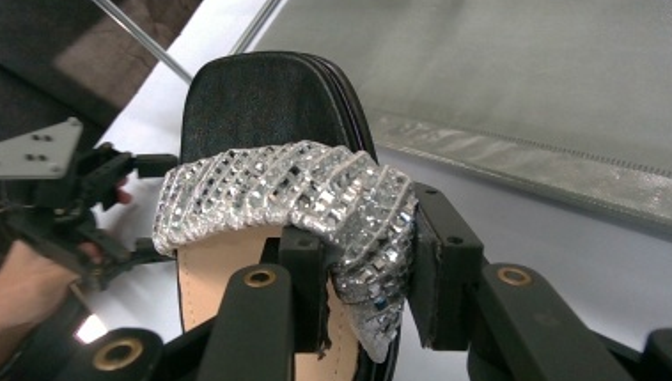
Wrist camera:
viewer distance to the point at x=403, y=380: 20.1 cm
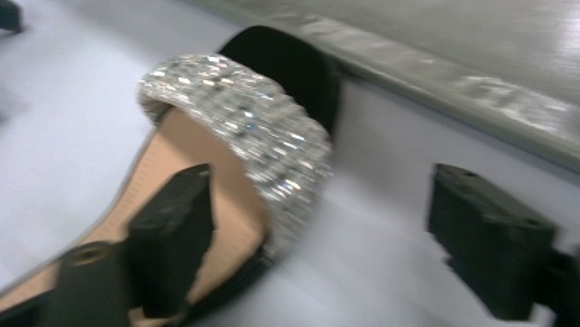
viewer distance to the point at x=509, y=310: 6.7 cm
